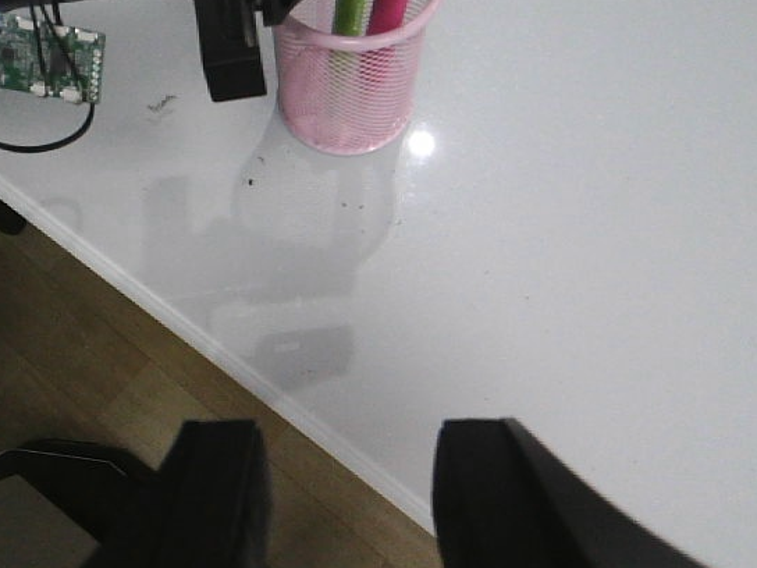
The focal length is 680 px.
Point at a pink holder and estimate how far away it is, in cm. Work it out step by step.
Location: (344, 87)
Edges: (277, 62), (418, 62)
Apparent size = 418 - 277 = 141 px
Actual size ≈ 7.1 cm
Distance = focal length × actual size / apparent size = 680 × 7.1 / 141 = 34.2 cm
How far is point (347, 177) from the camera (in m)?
0.40
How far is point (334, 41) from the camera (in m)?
0.30
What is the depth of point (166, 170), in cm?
39.5
